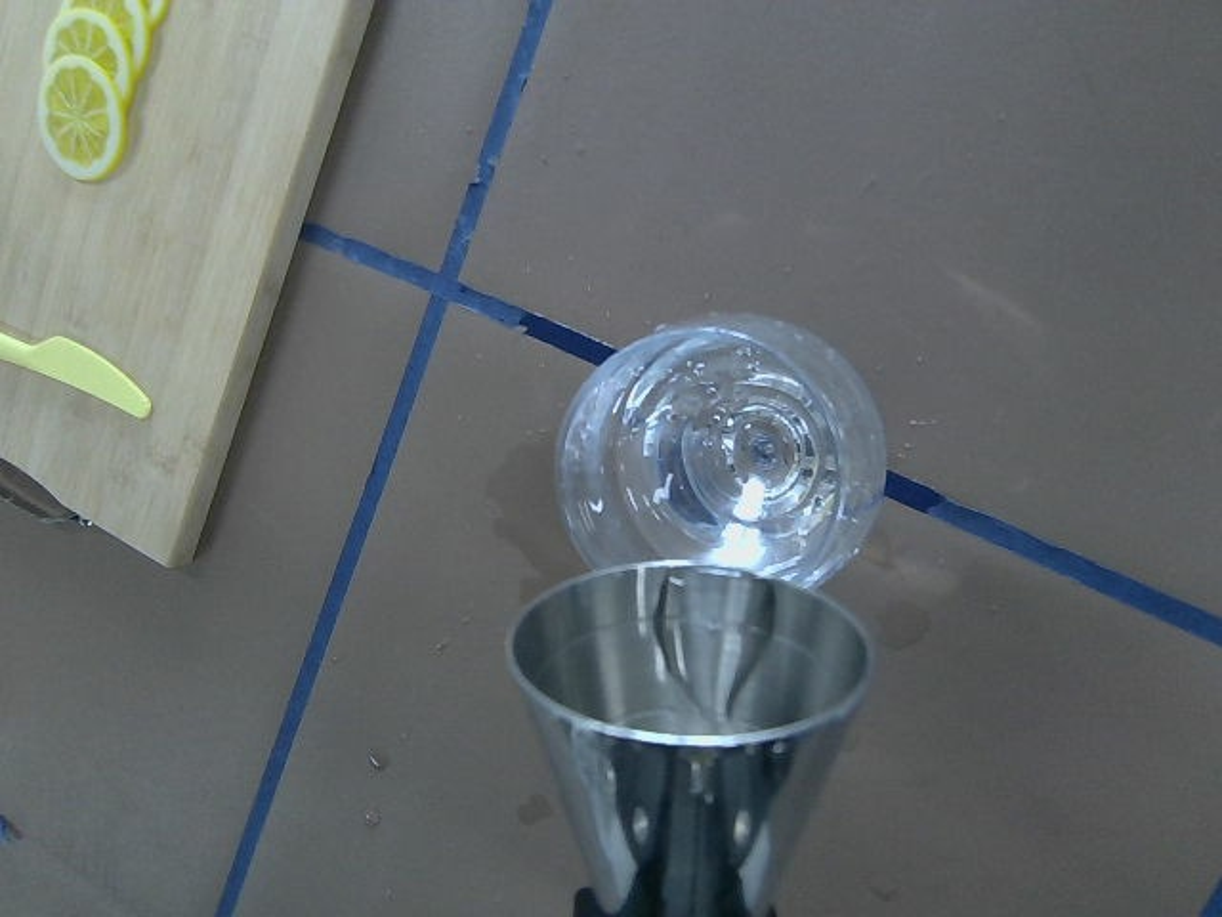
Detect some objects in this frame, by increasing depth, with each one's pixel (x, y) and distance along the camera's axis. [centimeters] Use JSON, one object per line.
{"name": "lemon slice", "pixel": [81, 31], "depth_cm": 43.9}
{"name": "wooden cutting board", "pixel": [172, 266], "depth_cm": 44.7}
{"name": "lemon slice", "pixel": [81, 111], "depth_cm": 44.7}
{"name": "yellow plastic knife", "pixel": [65, 360], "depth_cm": 46.6}

